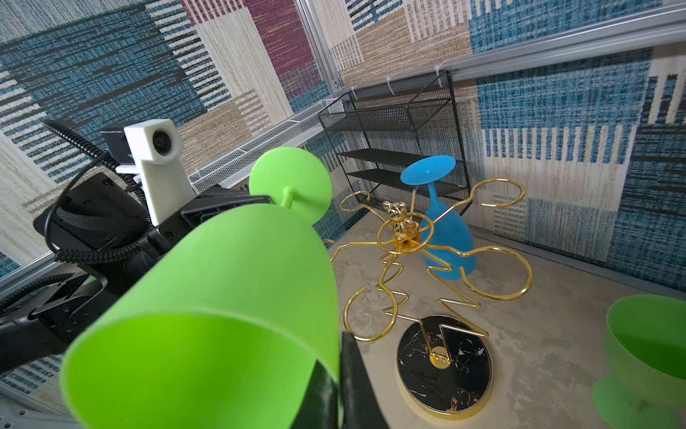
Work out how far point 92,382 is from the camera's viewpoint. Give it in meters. 0.072 metres
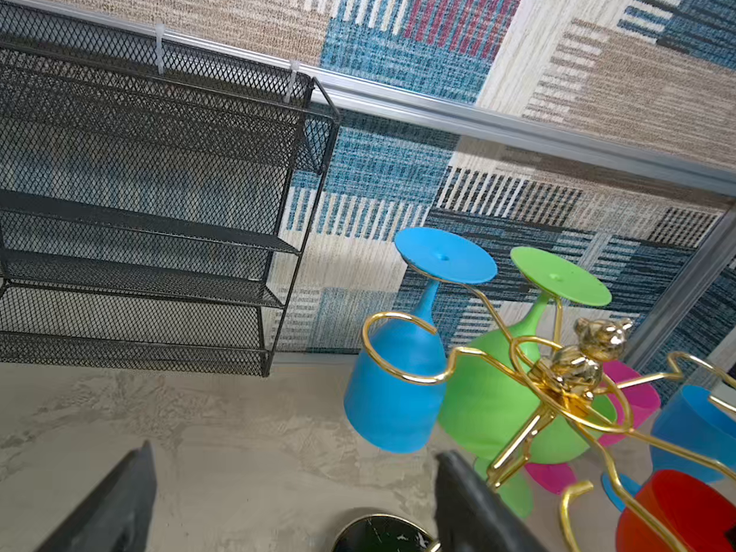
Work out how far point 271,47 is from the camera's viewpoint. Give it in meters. 0.404 metres
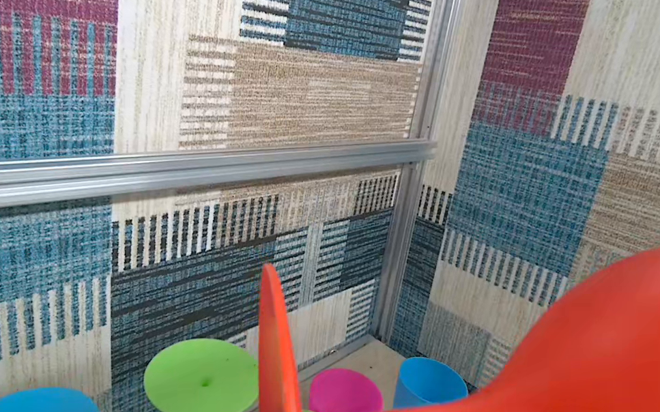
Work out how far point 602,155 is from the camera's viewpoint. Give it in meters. 0.686 metres
